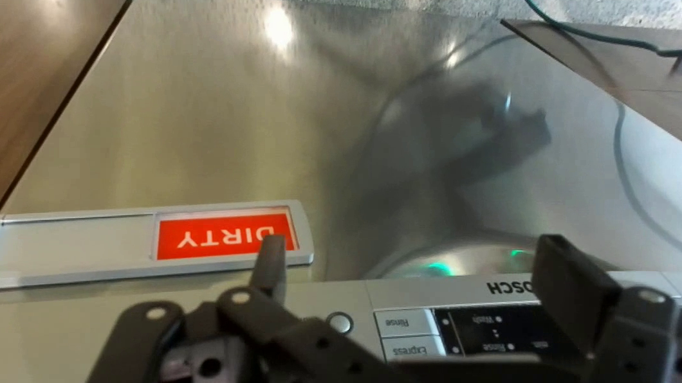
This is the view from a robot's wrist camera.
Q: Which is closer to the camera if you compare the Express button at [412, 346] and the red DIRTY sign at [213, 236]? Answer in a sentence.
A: The Express button is in front.
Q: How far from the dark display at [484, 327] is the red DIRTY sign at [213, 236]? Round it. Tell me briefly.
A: Best guess: 15 cm.
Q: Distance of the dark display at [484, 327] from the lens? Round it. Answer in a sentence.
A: The dark display at [484, 327] sits about 23 cm away.
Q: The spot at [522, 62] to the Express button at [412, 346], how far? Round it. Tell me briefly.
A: ~54 cm
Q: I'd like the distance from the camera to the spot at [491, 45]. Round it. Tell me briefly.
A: 70 cm.
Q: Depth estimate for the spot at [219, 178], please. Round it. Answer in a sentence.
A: The spot at [219, 178] sits about 32 cm away.
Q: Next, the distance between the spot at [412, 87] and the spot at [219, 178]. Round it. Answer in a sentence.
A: They're about 27 cm apart.
